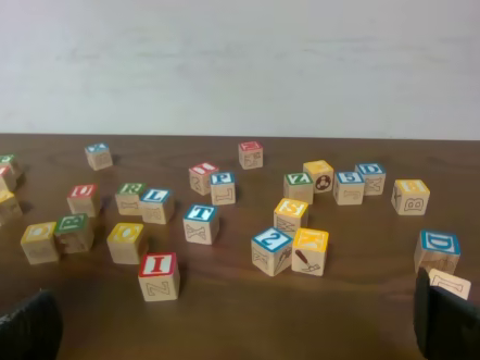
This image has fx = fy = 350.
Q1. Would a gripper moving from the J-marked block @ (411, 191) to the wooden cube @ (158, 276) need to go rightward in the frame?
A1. No.

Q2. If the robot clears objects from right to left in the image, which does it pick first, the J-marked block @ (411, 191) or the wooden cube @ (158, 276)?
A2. The J-marked block.

